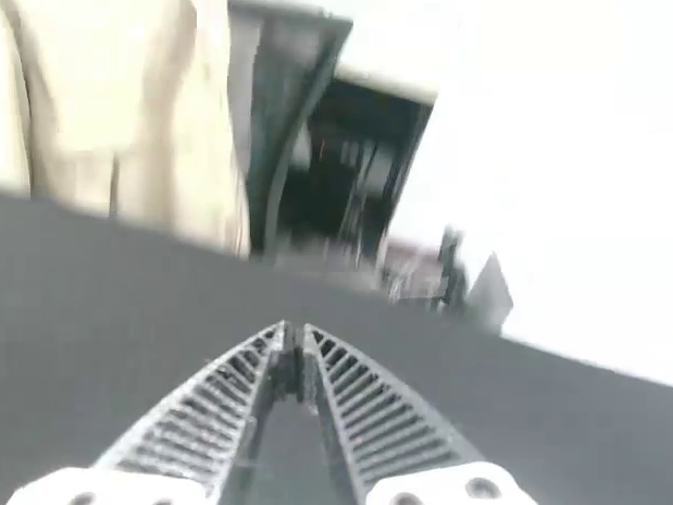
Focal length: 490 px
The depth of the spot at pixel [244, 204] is 79.0 centimeters.
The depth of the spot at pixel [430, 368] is 45.3 centimeters.
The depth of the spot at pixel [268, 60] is 80.8 centimeters.
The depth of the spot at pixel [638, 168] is 111.9 centimeters.
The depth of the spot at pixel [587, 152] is 121.2 centimeters.
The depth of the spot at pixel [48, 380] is 37.4 centimeters.
